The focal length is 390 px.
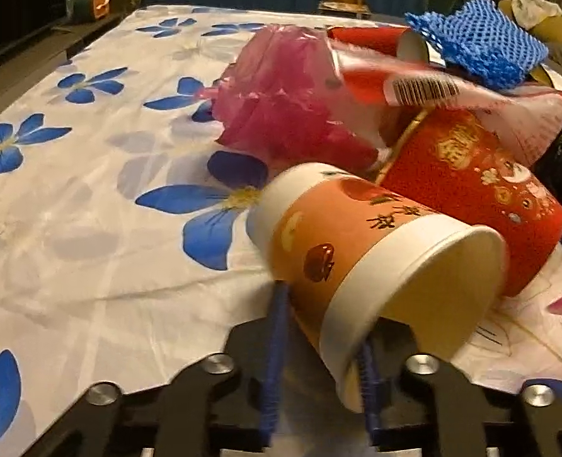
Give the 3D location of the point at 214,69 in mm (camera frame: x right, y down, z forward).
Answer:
(-75, -170, 387)

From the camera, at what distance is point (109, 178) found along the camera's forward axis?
0.776 ft

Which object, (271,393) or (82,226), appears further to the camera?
(82,226)

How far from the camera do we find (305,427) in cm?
12.4

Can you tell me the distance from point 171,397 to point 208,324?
0.09 m

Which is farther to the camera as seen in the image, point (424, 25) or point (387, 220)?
point (424, 25)

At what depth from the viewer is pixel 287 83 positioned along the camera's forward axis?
21.0 cm

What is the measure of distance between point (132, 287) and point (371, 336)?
0.406 ft

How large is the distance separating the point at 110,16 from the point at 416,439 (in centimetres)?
233.4

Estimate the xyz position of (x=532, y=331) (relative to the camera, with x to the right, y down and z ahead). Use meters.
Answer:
(0.120, 0.053, 0.153)

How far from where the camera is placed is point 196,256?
0.19 metres

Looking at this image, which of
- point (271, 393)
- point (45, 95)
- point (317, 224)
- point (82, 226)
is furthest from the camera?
point (45, 95)

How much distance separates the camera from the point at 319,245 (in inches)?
4.44

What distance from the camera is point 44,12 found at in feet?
4.63

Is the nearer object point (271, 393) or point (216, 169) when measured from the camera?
point (271, 393)

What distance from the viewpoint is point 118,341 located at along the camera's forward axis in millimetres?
151

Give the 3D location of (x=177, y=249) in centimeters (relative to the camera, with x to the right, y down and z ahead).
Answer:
(-5.3, 1.1, 19.2)

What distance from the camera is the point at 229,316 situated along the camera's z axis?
0.537 feet

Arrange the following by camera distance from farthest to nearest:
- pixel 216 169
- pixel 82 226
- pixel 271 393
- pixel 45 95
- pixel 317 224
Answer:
pixel 45 95 → pixel 216 169 → pixel 82 226 → pixel 317 224 → pixel 271 393

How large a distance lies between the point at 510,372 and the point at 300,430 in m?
0.09

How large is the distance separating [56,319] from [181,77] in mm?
288

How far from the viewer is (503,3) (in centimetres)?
213.6

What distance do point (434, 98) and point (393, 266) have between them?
0.321ft
